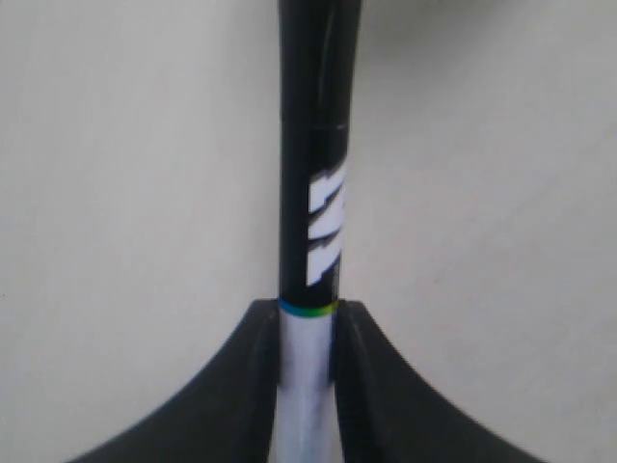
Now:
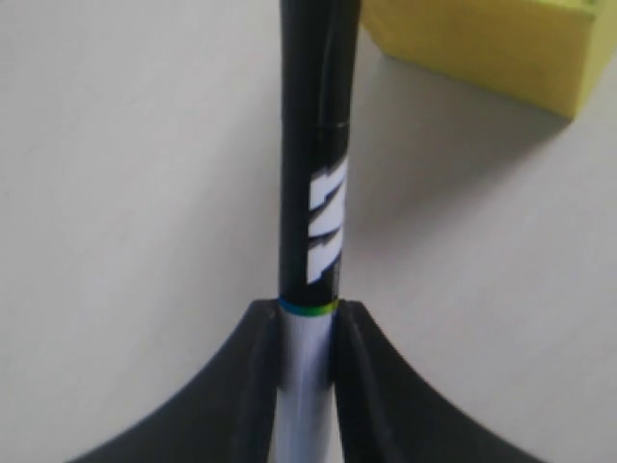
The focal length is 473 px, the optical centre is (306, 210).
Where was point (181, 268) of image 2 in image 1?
[226, 104]
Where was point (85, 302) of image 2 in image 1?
[150, 158]
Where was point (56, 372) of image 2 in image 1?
[140, 227]
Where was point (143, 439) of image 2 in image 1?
on the gripper
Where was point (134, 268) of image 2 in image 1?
[184, 115]
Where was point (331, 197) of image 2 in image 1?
moved
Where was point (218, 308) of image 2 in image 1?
[266, 137]
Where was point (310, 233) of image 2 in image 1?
moved
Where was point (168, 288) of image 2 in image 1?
[217, 128]
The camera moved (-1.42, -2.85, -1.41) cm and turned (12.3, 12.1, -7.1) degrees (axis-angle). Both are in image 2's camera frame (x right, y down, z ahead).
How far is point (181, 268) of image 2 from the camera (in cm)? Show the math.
Match in image 1: (226, 104)
Lens distortion: small
With the camera's turn undone = (226, 104) rotated by (-12.3, -12.1, 7.1) degrees = (130, 189)
Parallax in y = 189 - 268 = -79 px
Pixels from centre = 189 - 210 = -21 px
Depth = (focal length * move down - pixels from centre * move ahead) / parallax = (473 * (-2.85) - (-21) * (-1.41)) / (-79) = (-1348.05 - 29.61) / (-79) = -1377.66 / (-79) = 17.4 cm
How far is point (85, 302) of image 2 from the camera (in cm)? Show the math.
Match in image 1: (150, 158)
Lens distortion: small
With the camera's turn undone = (150, 158) rotated by (-12.3, -12.1, 7.1) degrees = (32, 233)
Parallax in y = 233 - 302 = -69 px
Pixels from centre = 233 - 210 = 23 px
Depth = (focal length * move down - pixels from centre * move ahead) / parallax = (473 * (-2.85) - 23 * (-1.41)) / (-69) = (-1348.05 - (-32.43)) / (-69) = -1315.62 / (-69) = 19.1 cm
